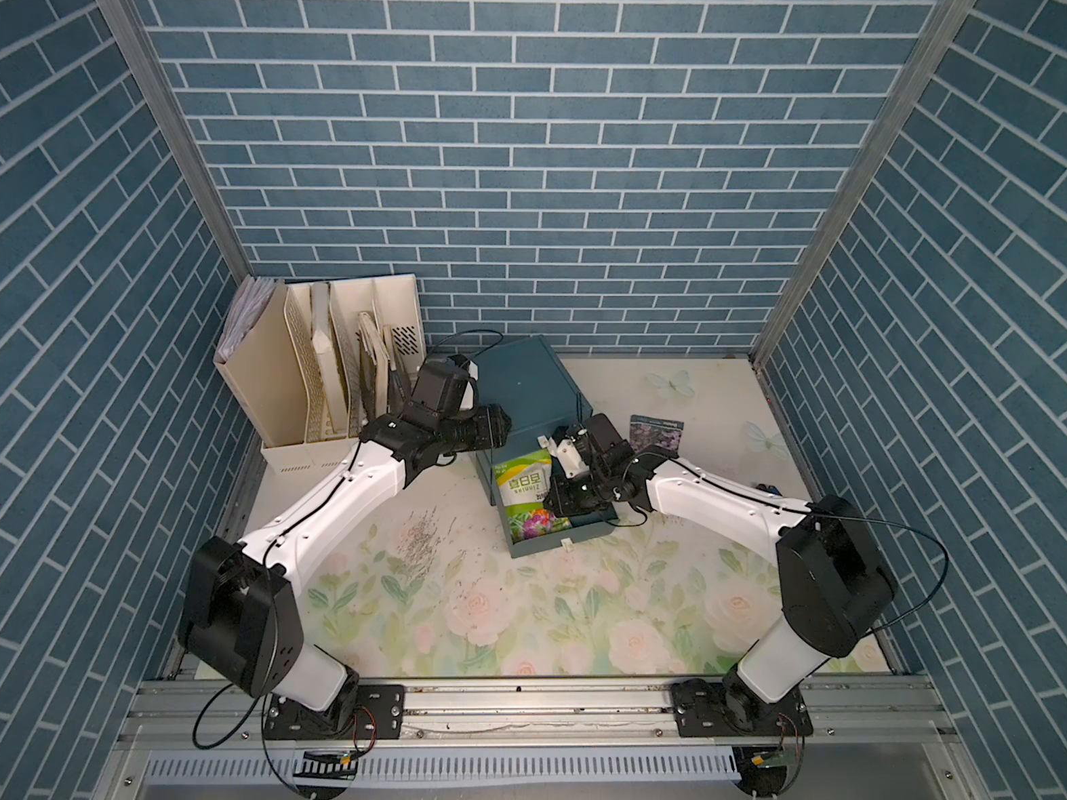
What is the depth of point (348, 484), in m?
0.52
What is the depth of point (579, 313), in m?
1.17
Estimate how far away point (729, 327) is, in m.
1.21
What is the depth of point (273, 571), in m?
0.43
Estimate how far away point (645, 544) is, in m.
0.93
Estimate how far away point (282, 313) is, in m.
0.94
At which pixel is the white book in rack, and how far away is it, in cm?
(323, 338), 88.9 cm
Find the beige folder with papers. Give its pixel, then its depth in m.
(261, 359), 0.968 m
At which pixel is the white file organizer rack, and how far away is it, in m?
(366, 347), 0.961 m
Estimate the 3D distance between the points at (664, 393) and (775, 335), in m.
0.32
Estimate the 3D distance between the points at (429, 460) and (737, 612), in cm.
61.8
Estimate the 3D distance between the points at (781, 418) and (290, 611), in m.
1.15
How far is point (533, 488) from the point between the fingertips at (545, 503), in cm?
3.4
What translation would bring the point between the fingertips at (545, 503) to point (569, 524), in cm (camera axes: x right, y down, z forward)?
3.9, 2.9, -3.3
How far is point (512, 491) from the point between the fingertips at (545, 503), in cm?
6.3
